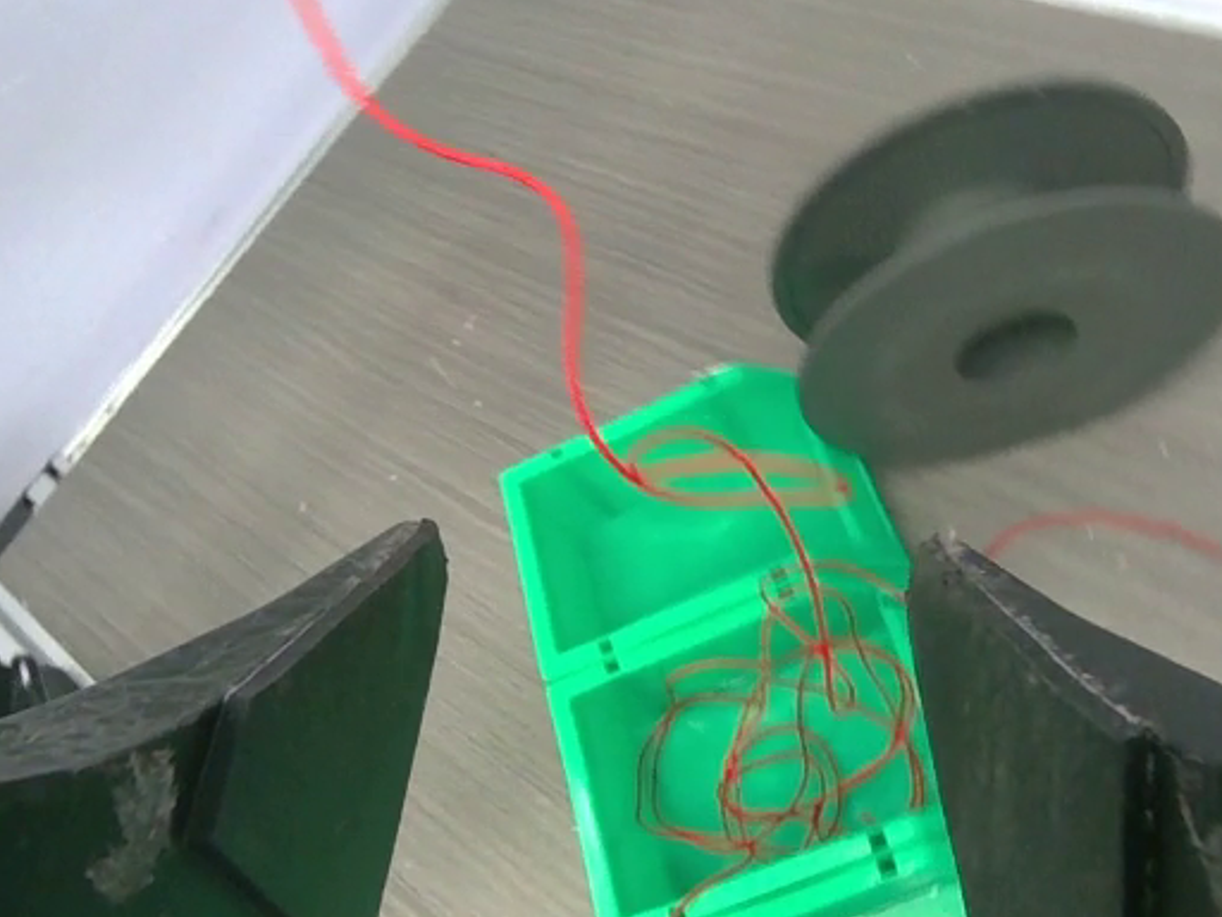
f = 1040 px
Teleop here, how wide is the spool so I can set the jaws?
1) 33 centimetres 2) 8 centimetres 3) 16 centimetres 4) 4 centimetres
3) 16 centimetres
